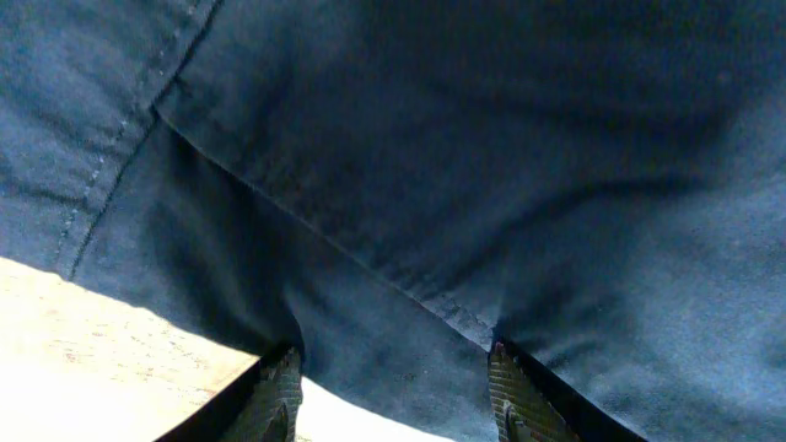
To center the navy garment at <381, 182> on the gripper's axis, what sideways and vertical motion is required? 0.1 in to the left, 1.7 in up
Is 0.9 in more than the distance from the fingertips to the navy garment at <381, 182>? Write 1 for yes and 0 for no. 0
